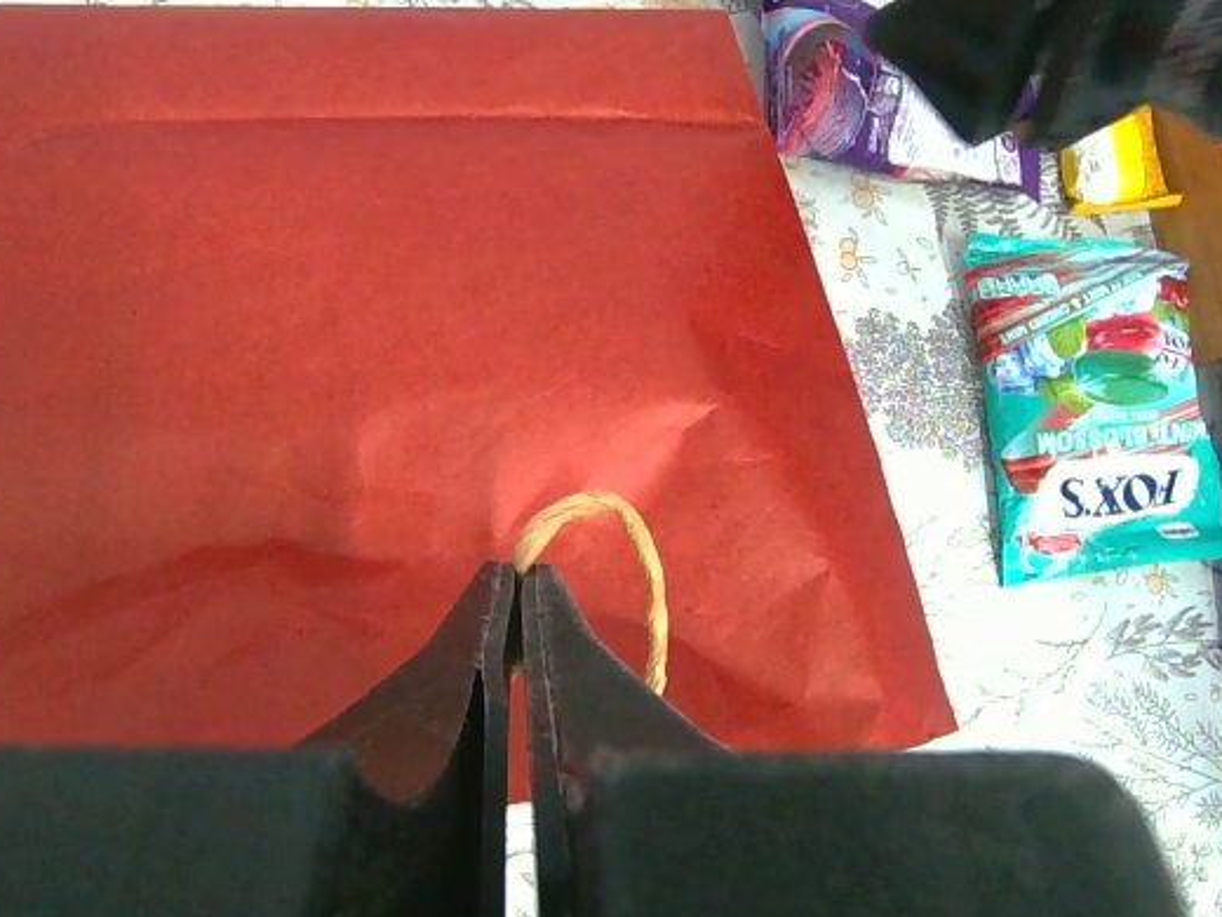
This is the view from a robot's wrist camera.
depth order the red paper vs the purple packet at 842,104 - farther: the purple packet
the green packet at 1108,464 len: 171 millimetres
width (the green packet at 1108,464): 111 millimetres
